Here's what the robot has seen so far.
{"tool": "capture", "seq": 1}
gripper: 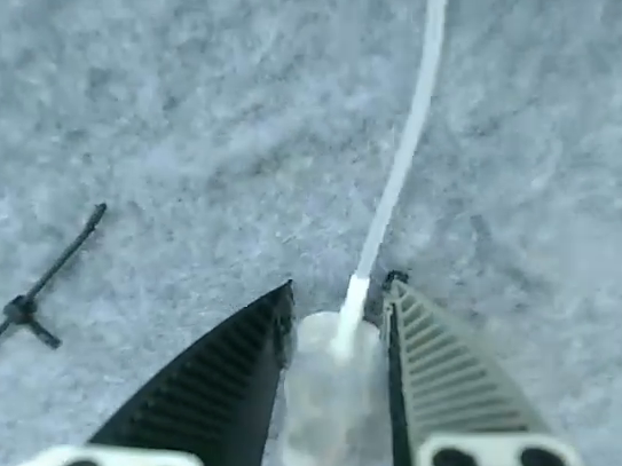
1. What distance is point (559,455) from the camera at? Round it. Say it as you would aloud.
seven centimetres
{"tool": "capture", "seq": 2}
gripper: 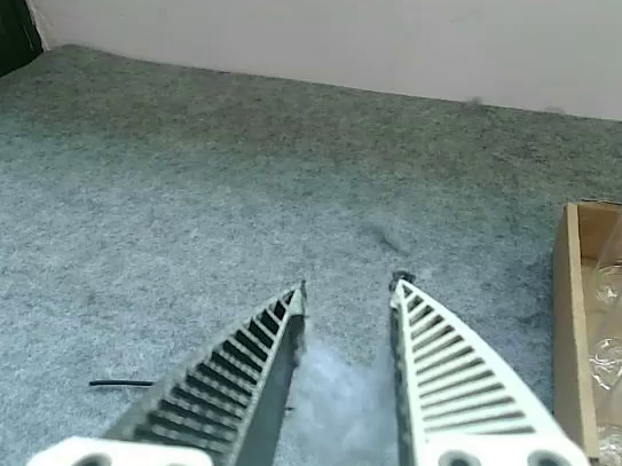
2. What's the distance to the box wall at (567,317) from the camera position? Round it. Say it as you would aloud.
twenty-five centimetres
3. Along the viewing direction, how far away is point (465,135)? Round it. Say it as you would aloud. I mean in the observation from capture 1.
ten centimetres
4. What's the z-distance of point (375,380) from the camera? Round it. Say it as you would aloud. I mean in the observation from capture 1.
twelve centimetres
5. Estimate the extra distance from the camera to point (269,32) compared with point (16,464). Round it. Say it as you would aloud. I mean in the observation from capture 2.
twenty-two centimetres
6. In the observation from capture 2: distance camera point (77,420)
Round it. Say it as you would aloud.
twenty-five centimetres
